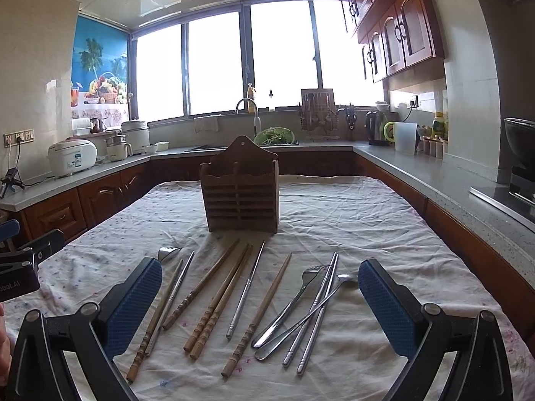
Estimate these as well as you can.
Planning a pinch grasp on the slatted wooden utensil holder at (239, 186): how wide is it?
14.9 centimeters.

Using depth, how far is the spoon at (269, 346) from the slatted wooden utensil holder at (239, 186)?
29.9 centimeters.

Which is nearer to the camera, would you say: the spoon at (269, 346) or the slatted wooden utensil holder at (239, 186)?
The spoon.

